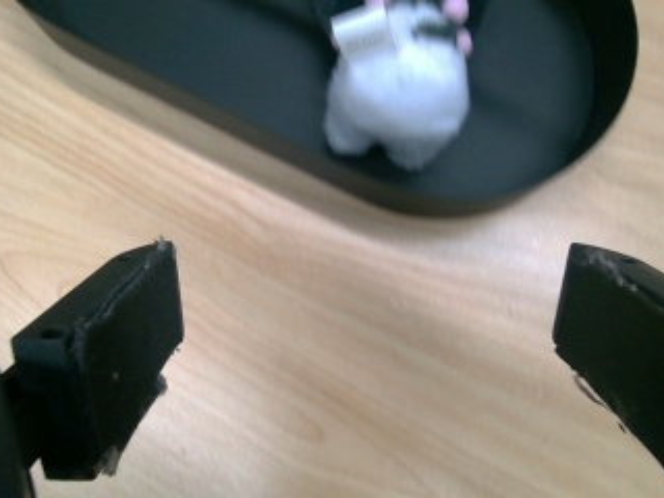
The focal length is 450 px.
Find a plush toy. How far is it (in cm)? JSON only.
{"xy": [397, 106], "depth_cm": 15.5}
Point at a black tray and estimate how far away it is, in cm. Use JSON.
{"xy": [223, 57], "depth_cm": 20.9}
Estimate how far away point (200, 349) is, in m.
0.184
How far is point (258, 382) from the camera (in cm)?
18.1
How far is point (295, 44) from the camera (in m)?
0.211
